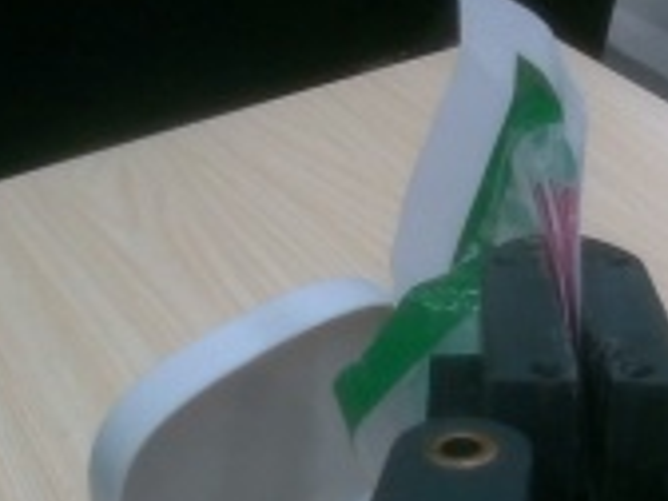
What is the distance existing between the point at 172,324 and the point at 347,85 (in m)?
0.241

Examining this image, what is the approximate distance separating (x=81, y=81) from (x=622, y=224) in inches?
24.75

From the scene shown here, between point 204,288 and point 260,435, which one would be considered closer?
point 260,435

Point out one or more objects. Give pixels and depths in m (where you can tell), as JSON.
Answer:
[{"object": "lid", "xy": [228, 443], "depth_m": 0.169}, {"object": "film", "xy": [558, 280]}]

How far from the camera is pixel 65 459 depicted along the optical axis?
1.199 feet

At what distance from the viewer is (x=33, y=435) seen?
37.6 centimetres

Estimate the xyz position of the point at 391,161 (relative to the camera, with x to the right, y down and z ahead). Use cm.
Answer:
(3.6, -5.4, 52.3)

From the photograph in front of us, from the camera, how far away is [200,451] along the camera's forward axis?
6.47 inches

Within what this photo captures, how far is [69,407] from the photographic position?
0.386 meters

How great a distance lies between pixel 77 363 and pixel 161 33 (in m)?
0.614

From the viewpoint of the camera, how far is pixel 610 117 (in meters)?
0.558

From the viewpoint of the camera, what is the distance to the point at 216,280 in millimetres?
444

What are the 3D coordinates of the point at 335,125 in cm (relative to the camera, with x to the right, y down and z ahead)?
(0.3, -7.9, 55.5)

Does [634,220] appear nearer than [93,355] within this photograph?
No

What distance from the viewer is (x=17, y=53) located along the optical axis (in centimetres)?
86.4

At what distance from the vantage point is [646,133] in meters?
0.543

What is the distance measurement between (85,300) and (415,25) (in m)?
0.846

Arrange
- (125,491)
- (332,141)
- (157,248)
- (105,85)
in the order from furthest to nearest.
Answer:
(105,85)
(332,141)
(157,248)
(125,491)
